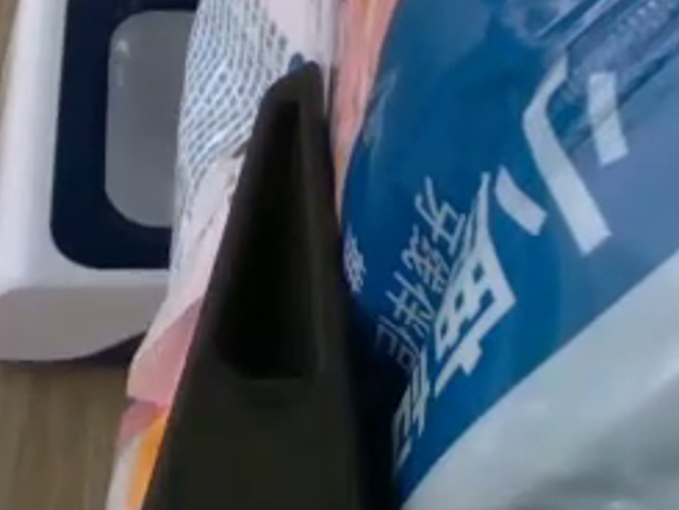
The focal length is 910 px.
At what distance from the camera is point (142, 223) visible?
0.231 metres

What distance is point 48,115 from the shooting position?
23.3 cm

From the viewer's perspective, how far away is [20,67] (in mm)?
238

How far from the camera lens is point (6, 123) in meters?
0.235

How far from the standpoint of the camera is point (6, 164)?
0.752 feet

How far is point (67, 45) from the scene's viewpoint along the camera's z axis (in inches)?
9.50
